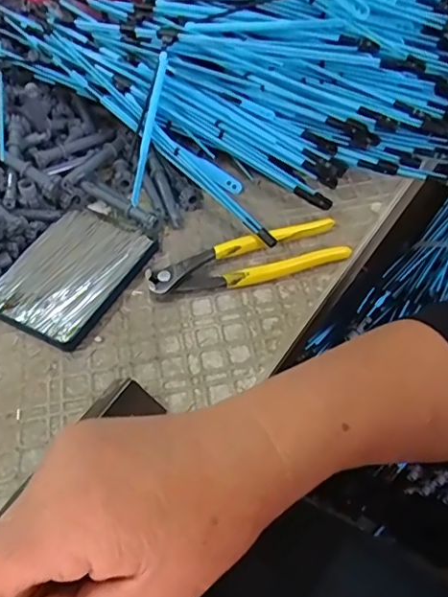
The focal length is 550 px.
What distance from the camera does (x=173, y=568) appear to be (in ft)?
0.56

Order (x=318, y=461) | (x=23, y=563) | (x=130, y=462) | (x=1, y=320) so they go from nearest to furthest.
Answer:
1. (x=23, y=563)
2. (x=130, y=462)
3. (x=318, y=461)
4. (x=1, y=320)

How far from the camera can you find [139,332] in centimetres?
42.3

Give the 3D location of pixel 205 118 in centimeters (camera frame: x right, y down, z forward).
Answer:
(-1.7, -16.6, 50.8)

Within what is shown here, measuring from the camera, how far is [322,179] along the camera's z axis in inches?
18.91

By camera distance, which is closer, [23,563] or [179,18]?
[23,563]

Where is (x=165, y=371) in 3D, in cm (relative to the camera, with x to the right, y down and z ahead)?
(-4.3, 5.4, 40.0)

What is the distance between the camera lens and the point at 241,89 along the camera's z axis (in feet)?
1.66

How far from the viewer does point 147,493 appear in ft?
0.56

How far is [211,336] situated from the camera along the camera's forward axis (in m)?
0.42

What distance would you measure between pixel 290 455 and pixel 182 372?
0.20m

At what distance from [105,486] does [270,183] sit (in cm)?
39.6

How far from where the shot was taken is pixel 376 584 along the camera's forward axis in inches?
18.64

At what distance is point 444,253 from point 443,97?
10.61 inches

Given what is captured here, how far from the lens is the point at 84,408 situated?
1.254ft

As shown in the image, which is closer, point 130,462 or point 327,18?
point 130,462

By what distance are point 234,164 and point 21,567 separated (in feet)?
1.43

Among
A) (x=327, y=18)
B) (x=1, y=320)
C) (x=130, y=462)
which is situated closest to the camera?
(x=130, y=462)

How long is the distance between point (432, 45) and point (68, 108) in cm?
36.1

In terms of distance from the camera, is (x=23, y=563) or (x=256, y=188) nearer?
(x=23, y=563)

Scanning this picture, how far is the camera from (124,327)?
428mm

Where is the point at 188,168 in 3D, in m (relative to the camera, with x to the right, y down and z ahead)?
(-0.032, -0.116, 0.490)

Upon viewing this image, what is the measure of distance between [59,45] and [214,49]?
15.0cm
